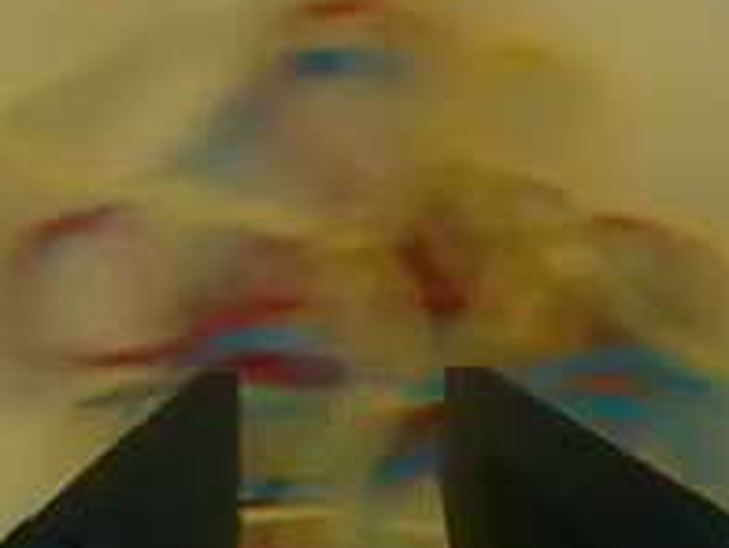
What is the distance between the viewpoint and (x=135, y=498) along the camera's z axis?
0.078 metres

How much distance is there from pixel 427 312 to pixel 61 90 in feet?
0.232

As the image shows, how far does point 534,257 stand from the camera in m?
0.204

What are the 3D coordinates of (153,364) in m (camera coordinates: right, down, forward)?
(-0.035, 0.015, 0.195)

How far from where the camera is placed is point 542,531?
0.083 meters

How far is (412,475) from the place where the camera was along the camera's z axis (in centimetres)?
20.1

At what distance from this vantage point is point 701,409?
0.681ft

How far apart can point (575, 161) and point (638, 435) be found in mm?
47

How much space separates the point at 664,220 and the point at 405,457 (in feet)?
0.193

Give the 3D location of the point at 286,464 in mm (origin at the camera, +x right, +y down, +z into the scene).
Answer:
(-13, 31, 198)

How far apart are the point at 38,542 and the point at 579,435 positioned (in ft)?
0.139

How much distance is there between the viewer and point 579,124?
0.205 m

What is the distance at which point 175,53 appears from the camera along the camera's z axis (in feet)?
0.643

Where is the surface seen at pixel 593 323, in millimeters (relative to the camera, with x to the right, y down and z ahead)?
(37, 8, 205)

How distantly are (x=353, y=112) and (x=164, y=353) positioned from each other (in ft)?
0.166

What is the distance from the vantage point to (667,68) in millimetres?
207

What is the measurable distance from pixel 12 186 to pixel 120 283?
0.93 inches

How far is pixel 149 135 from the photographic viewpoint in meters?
0.195
